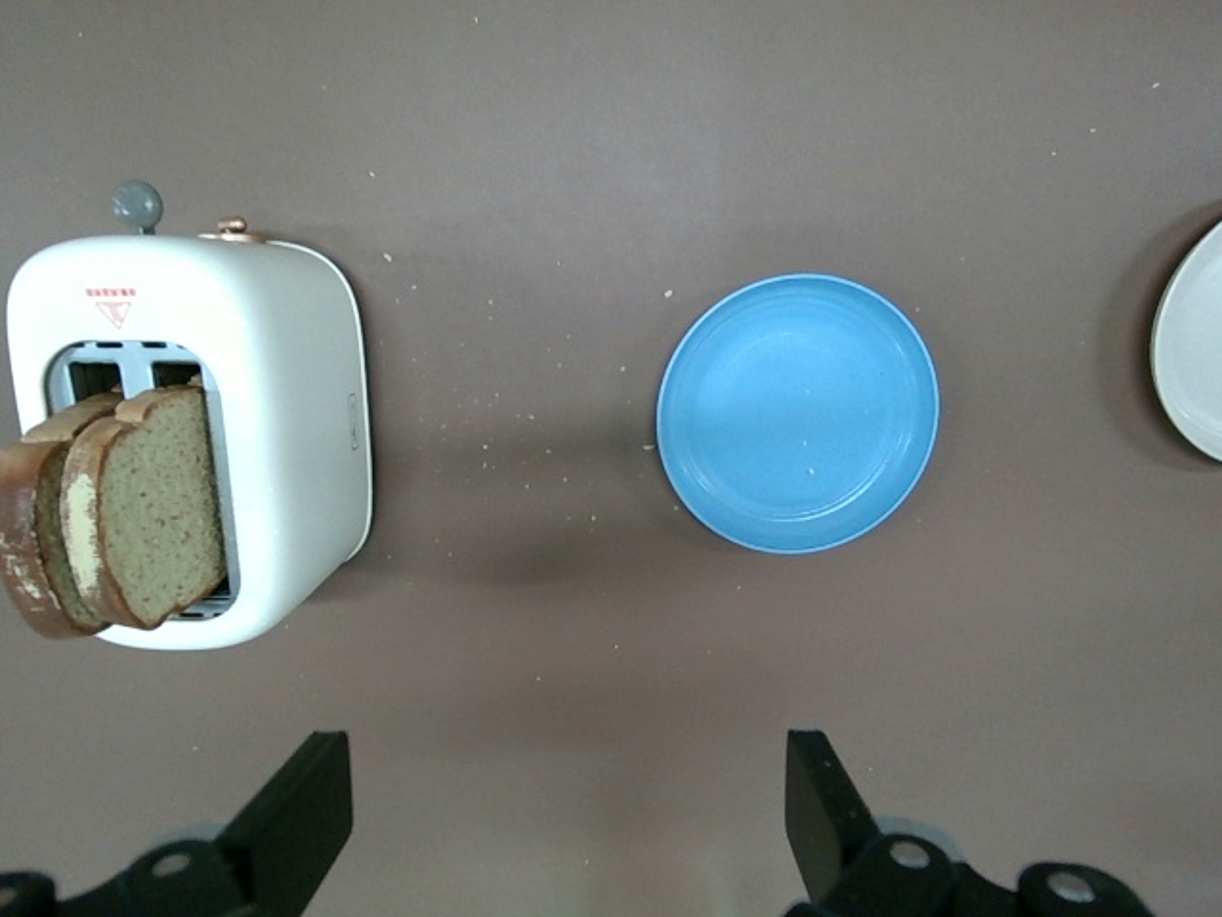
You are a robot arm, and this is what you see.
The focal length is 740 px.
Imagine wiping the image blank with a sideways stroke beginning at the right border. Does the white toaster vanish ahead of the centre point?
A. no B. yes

A

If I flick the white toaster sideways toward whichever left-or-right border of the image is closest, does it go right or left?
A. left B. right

A

